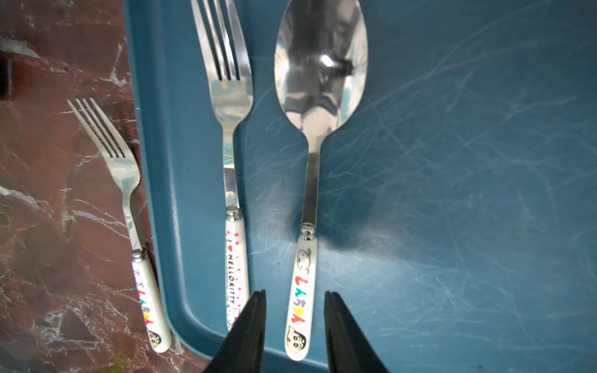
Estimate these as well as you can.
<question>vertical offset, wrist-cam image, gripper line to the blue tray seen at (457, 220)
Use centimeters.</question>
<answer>Up by 2.9 cm.</answer>
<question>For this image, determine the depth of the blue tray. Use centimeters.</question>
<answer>10.0 cm.</answer>
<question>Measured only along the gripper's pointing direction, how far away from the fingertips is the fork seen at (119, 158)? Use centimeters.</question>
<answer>6.2 cm.</answer>
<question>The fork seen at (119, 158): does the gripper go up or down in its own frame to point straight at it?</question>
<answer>Up.</answer>
